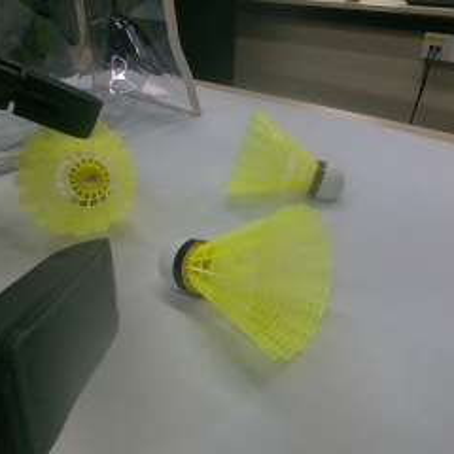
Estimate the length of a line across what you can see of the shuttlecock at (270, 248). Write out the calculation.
True size: about 5.7 cm
Endpoints: (223, 314), (302, 205)
Size in pixels = sqrt((302 - 223)^2 + (314 - 205)^2) = 135 px
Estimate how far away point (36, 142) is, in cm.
24.0
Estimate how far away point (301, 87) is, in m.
1.690
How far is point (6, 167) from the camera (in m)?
0.329
